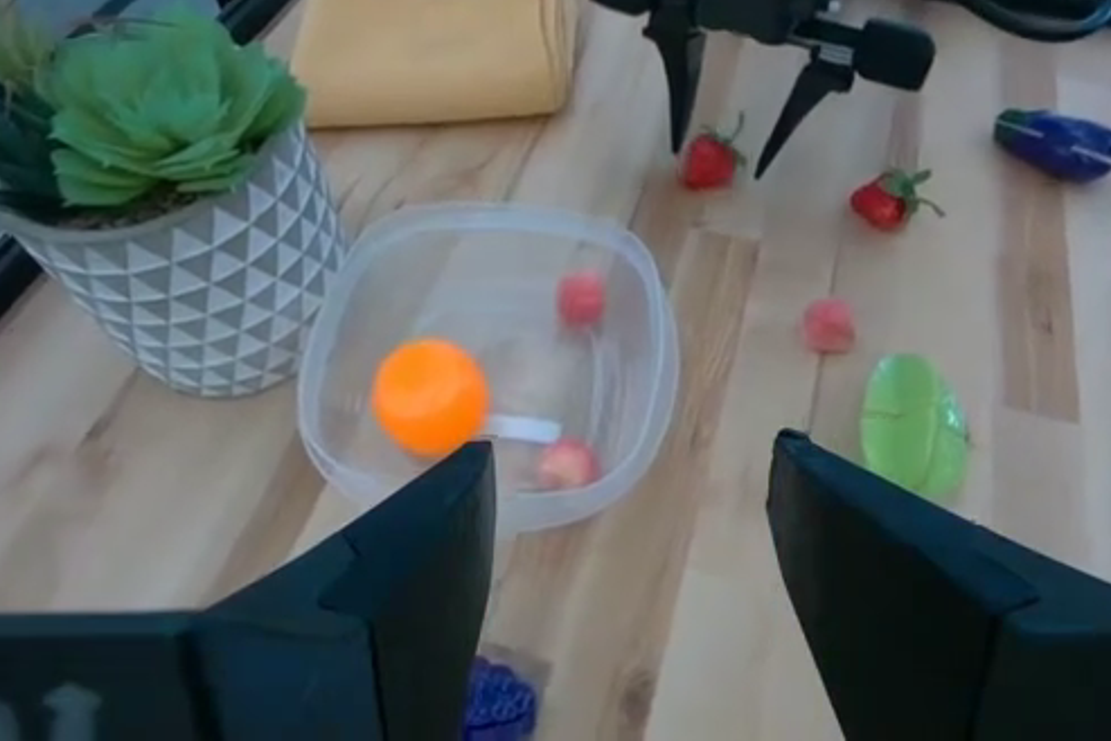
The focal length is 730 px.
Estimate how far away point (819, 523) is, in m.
0.087
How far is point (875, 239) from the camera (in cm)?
44.1
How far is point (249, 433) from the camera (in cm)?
37.4
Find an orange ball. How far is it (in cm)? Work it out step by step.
Pixel: (429, 395)
Opposite edges: (382, 425), (478, 365)
Span in the image = √((478 - 382)² + (425 - 365)²) = 113 px
True span ≈ 5.1 cm
Distance = focal length × true span / span in the image = 730 × 5.1 / 113 = 32.9 cm
